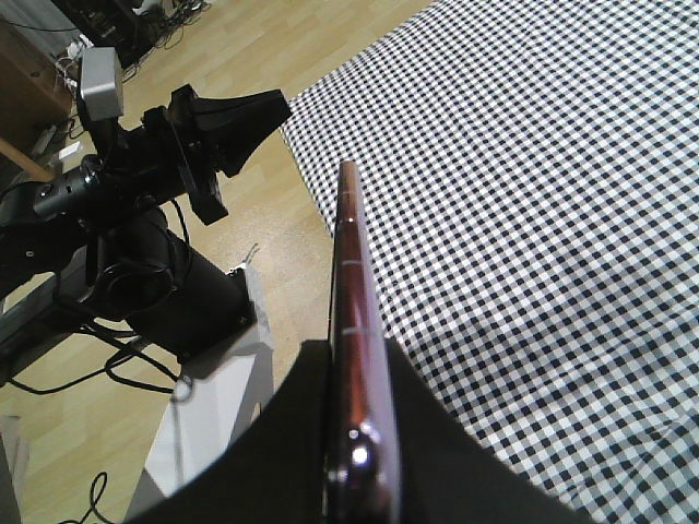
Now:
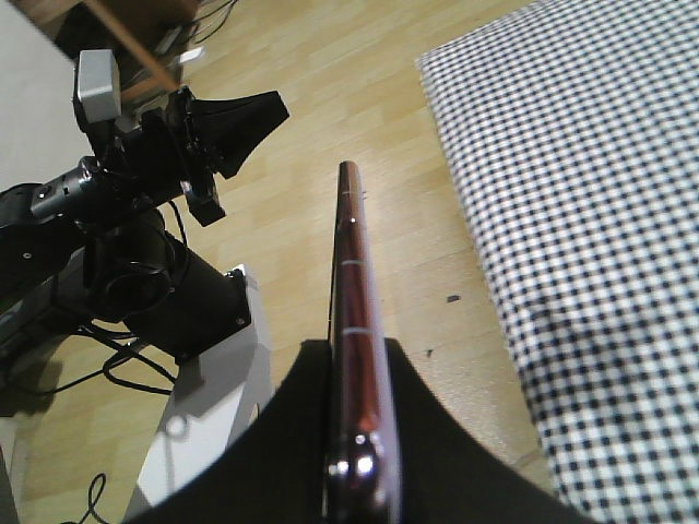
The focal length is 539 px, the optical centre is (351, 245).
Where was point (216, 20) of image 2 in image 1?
hidden
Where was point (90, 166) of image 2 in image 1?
moved
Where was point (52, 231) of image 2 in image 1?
moved
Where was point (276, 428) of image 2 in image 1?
on the gripper
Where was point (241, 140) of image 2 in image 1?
moved
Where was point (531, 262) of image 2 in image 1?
[382, 257]
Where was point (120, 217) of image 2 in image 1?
moved
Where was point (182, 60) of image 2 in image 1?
[62, 156]
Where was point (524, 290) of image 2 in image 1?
[381, 281]
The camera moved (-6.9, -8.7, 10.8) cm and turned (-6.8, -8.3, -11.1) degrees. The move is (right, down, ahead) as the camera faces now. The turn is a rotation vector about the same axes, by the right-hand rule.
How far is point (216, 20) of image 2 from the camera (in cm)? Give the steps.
In image 1: hidden, so can't triangulate
Estimated depth ≈ 308.4 cm
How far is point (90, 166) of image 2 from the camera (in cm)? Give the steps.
In image 1: it moved, so can't triangulate
Estimated depth ≈ 41.0 cm
